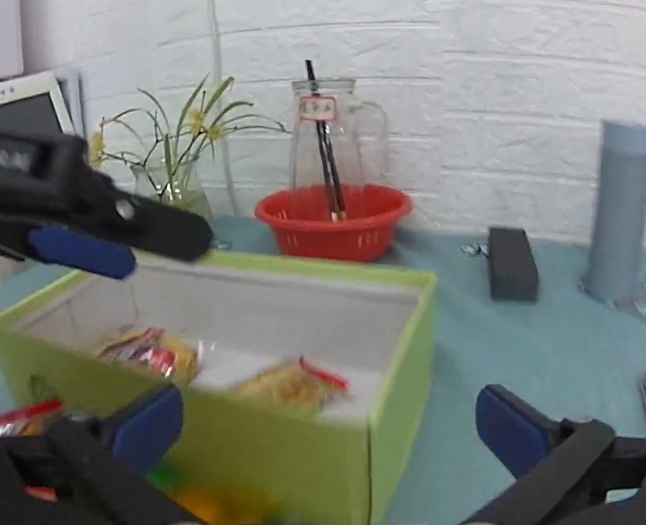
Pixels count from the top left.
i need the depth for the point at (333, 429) 8.0 in.
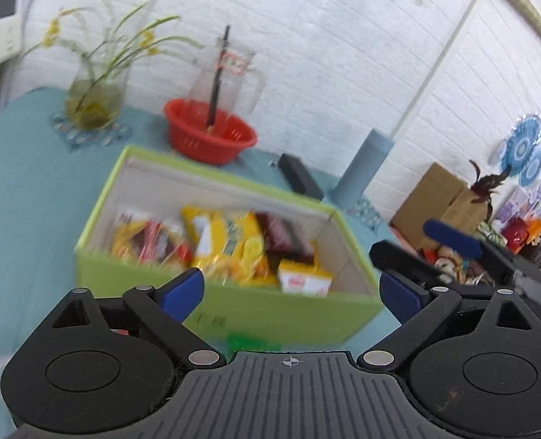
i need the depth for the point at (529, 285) 5.9 in.
